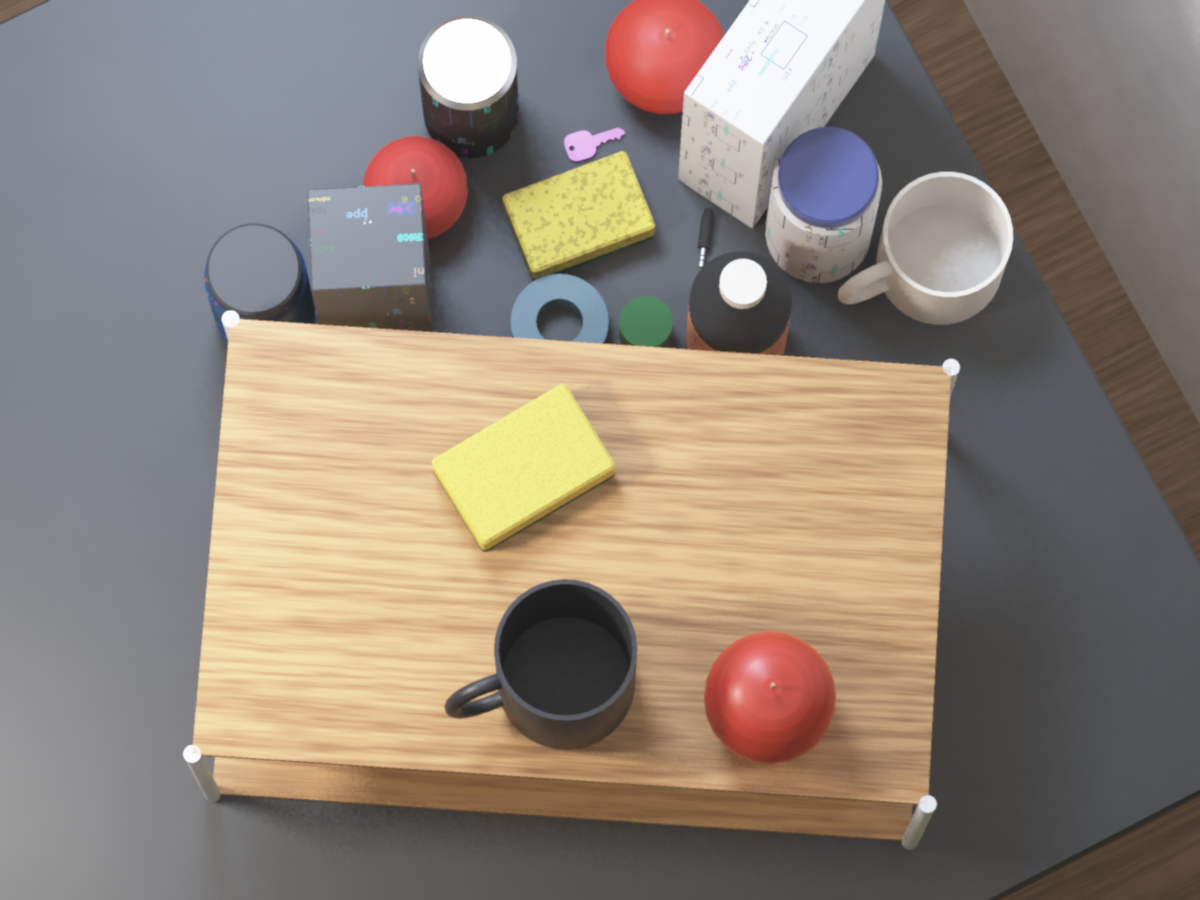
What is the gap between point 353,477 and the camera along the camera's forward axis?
9.964 feet

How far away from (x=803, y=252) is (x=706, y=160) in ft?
0.29

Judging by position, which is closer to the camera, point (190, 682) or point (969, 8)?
point (190, 682)

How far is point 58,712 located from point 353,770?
203mm

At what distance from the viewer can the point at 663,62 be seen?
319.9 cm

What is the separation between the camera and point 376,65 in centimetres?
327.5

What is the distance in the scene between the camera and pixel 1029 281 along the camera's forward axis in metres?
3.24

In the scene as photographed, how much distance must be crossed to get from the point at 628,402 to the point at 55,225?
0.46 meters

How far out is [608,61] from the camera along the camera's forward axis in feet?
10.59

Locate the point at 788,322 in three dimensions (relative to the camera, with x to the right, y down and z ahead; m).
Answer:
(0.125, -0.084, 3.134)

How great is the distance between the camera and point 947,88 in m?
3.94

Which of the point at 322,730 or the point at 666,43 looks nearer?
the point at 322,730

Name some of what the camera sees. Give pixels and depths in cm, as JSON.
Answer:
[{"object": "cylinder", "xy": [646, 323], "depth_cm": 320.0}, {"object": "sponge", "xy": [579, 216], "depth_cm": 322.2}]

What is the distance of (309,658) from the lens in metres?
3.01

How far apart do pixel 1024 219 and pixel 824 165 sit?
83.5 centimetres

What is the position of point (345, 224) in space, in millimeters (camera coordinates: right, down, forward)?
(-164, -145, 3049)

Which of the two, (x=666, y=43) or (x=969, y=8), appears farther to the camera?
(x=969, y=8)

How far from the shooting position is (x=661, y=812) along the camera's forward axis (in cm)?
315.5
